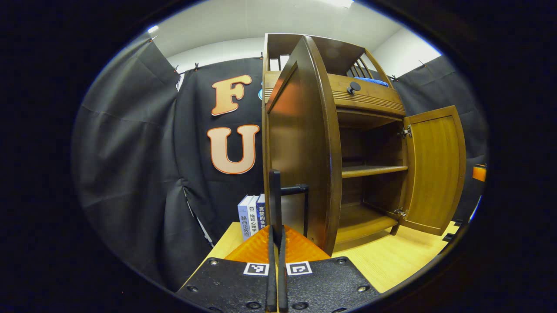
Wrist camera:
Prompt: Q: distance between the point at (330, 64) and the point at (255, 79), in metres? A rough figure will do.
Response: My estimate is 0.54 metres.

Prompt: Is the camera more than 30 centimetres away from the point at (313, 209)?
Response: No

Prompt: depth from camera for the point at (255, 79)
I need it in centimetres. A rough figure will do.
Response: About 81 centimetres.

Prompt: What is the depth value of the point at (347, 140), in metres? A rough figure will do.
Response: 0.72 metres or so.

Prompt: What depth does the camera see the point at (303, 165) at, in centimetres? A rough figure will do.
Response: 17 centimetres, roughly.

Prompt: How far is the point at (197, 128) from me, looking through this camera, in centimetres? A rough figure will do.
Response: Roughly 79 centimetres.

